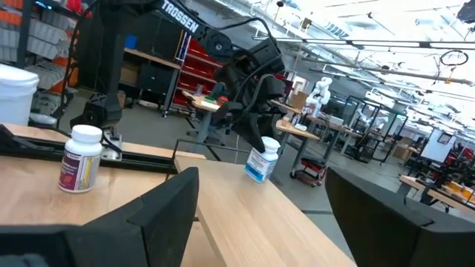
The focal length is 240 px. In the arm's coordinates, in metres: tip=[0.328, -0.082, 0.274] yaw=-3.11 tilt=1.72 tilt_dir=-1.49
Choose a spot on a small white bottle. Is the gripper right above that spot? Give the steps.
Small white bottle: pixel (261, 160)
Going straight down, the gripper lands: below the picture
Gap right in the picture ≈ 0.065 m
Gap up in the picture ≈ 0.344 m
Picture right, in the arm's axes = (cos(yaw), sin(yaw)) = (cos(-3.11), sin(-3.11)) = (-1.000, -0.032)
Picture up, in the arm's axes = (-sin(yaw), cos(yaw)) = (0.032, -1.000)
Move = gap right × picture right + gap up × picture up = 0.065 × (-1.000, -0.032) + 0.344 × (0.032, -1.000) = (-0.054, -0.346) m
Goal = tip + move = (0.328, -0.082) + (-0.054, -0.346) = (0.274, -0.428) m
Length of the move = √((-0.054)² + (-0.346)²) = 0.350 m
Lined up (within 0.02 m)? 0.350 ≥ 0.02, so no
